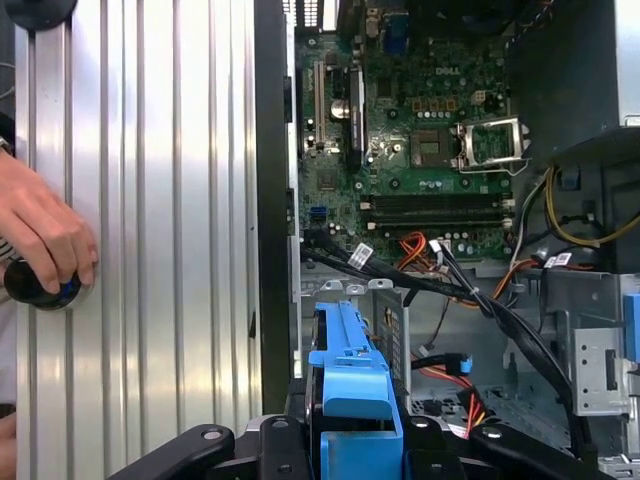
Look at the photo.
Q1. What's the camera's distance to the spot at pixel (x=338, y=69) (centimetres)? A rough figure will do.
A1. roughly 42 cm

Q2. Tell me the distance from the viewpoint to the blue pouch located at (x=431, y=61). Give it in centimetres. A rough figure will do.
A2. There isn't a blue pouch in this view.

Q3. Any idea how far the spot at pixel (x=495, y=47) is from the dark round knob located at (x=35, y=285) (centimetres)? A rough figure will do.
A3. roughly 53 cm

